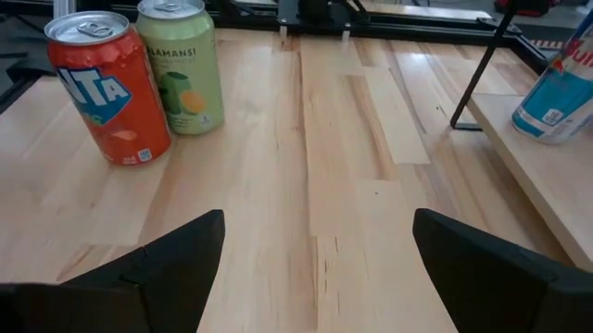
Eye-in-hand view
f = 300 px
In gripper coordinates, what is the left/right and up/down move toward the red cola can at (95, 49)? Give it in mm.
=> Move the gripper 150 mm left and 61 mm up.
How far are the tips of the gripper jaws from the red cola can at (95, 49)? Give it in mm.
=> 207 mm away.
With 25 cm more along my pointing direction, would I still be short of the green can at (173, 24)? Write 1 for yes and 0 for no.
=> 0
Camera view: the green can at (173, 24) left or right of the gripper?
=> left
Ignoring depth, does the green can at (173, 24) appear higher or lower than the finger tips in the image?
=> The green can at (173, 24) is higher in the image.
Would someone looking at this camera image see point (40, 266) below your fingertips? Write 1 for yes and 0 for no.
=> 1.
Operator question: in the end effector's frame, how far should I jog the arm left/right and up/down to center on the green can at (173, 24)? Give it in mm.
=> The in-plane displacement from the gripper axis to the green can at (173, 24) amounts to 108 mm left and 80 mm up.
